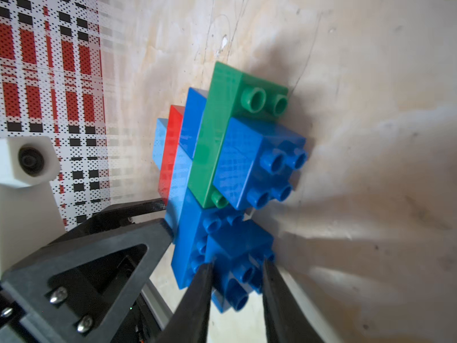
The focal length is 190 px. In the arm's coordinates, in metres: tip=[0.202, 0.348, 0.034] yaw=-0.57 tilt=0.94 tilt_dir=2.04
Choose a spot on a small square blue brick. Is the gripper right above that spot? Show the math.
Small square blue brick: pixel (236, 244)
Going straight down, the gripper lands at: (236, 278)
Gap right in the picture ≈ 0.003 m
Gap up in the picture ≈ 0.017 m
Picture right, in the arm's axes = (cos(yaw), sin(yaw)) = (cos(-0.57), sin(-0.57)) = (0.842, -0.540)
Picture up, in the arm's axes = (-sin(yaw), cos(yaw)) = (0.540, 0.842)
Move = gap right × picture right + gap up × picture up = 0.003 × (0.842, -0.540) + 0.017 × (0.540, 0.842) = (0.012, 0.013) m
Goal = tip + move = (0.202, 0.348) + (0.012, 0.013) = (0.214, 0.361) m
Distance to move = √(0.012² + 0.013²) = 0.018 m
Lined up (within 0.02 m)? 0.018 < 0.02, so yes
